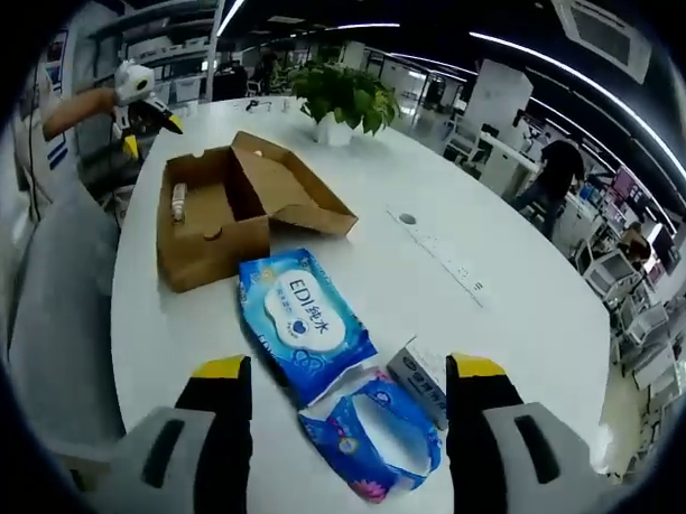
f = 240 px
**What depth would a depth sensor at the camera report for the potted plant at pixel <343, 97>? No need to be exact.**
approx. 23 in

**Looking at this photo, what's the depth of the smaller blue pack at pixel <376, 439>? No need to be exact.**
approx. 6 in

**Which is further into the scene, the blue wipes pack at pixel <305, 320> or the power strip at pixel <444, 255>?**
the power strip

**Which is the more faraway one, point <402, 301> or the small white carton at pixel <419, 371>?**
point <402, 301>

